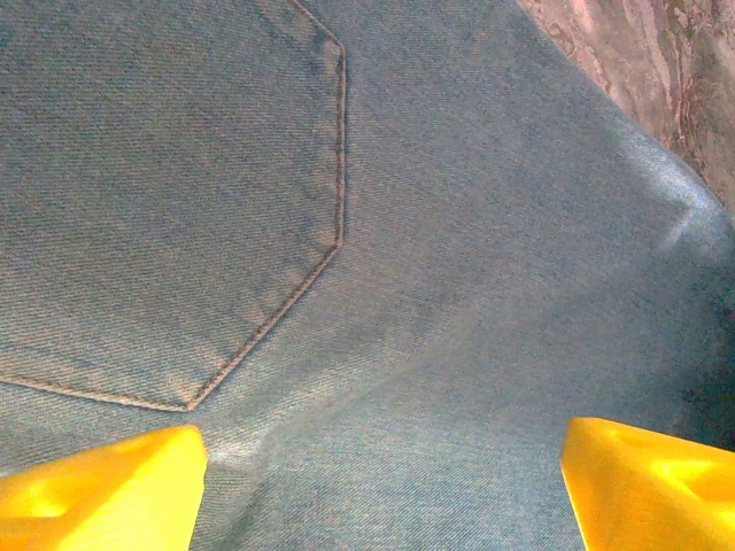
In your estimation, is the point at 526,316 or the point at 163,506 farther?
the point at 526,316

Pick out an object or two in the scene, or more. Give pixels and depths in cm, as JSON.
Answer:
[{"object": "back pocket", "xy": [161, 195], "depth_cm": 16.0}]

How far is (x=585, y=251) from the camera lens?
0.877ft

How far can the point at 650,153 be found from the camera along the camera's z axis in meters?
0.283

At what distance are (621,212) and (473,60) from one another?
5.62 inches

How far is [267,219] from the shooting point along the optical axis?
0.180 meters

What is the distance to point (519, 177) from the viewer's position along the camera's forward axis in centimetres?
24.1

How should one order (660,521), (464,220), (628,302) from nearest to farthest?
(660,521), (464,220), (628,302)

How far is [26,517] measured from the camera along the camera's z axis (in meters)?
0.062

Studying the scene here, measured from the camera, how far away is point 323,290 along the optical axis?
7.51 inches

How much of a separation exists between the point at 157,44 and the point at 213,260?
7.7cm

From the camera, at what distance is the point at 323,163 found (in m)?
0.188

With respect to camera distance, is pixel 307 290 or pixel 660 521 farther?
pixel 307 290

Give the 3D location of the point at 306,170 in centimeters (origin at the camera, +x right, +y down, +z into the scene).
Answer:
(-2.8, -4.3, 18.5)

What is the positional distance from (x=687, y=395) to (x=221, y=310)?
1.055 feet

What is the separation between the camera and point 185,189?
0.538 ft

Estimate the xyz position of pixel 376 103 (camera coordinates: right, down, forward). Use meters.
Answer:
(0.001, -0.075, 0.196)

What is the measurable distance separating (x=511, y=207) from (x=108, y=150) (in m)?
0.185
